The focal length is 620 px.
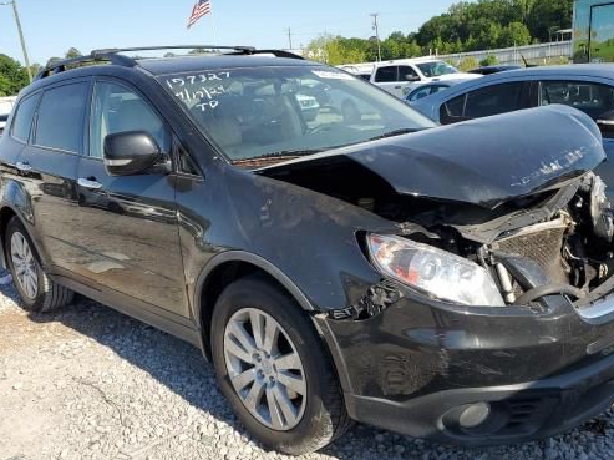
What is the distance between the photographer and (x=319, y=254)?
2.40m

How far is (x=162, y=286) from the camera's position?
10.9 feet

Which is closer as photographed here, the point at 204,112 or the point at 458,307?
the point at 458,307

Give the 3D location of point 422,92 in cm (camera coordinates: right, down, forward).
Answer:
(271, -321, 1448)

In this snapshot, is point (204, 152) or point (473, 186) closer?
point (473, 186)

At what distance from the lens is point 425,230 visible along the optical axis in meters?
2.37

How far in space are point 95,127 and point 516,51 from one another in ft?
150

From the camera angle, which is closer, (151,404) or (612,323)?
(612,323)

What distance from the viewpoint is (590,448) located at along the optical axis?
105 inches

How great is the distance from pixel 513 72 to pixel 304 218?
431 centimetres

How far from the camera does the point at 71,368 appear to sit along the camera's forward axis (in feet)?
13.6

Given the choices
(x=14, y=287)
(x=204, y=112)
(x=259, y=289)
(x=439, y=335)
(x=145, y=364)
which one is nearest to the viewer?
(x=439, y=335)

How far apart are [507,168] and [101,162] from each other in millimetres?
2412

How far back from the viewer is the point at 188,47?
180 inches

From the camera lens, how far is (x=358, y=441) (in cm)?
291

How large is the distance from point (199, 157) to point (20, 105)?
2.95 meters

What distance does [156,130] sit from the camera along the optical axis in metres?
3.28

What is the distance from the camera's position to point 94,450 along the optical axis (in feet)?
10.2

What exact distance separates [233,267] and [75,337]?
237 cm

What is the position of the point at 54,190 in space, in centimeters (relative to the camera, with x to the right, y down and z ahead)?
(-174, -27, 422)

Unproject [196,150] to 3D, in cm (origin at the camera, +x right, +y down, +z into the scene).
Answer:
(-55, -39, 303)

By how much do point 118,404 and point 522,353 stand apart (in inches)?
93.9

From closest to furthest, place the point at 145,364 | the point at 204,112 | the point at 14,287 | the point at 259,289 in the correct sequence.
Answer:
the point at 259,289 → the point at 204,112 → the point at 145,364 → the point at 14,287
